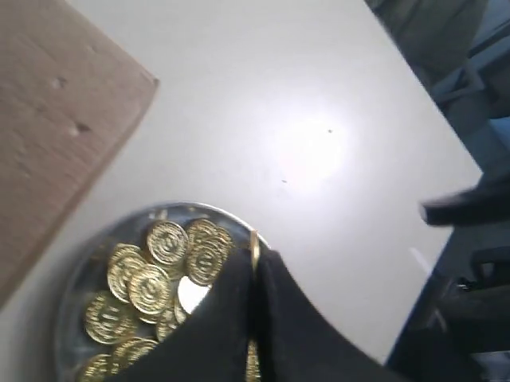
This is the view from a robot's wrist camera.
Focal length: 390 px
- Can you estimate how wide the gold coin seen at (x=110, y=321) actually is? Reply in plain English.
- I'd estimate 35mm.
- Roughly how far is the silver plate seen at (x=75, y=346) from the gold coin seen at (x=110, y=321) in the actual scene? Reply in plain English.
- About 25mm.
